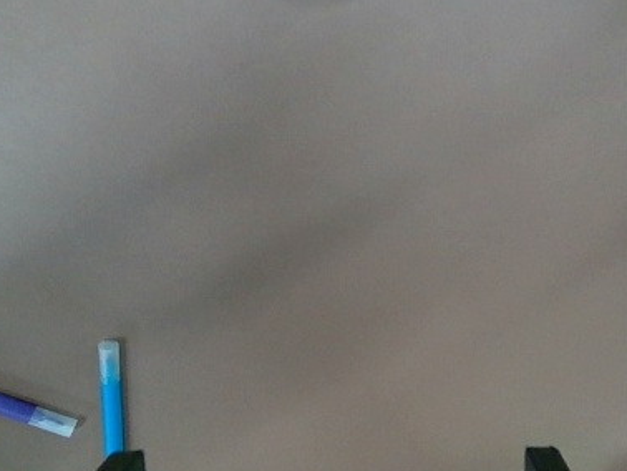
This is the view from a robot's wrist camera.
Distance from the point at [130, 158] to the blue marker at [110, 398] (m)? roughly 0.210 m
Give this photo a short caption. Two marker-like sticks on a plain surface
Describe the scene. A mostly empty, plain grayish-brown surface with soft shadows across it. Two marker-like sticks, one bright blue and one purple, both with pale ends, lie near the lower left. Dark gripper tips show at the bottom edge.
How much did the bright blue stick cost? Can't tell from the photo.
